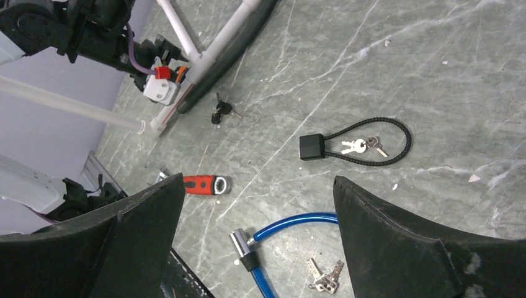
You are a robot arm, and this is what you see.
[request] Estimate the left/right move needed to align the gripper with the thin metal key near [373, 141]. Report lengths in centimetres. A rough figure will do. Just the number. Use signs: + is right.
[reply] 14
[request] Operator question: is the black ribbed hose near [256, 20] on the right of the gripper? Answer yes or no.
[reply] no
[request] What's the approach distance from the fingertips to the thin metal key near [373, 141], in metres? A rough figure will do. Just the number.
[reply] 0.14
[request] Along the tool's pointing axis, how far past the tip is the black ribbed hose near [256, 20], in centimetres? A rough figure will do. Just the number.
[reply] 41
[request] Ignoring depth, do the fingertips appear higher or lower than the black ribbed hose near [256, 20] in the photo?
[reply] lower
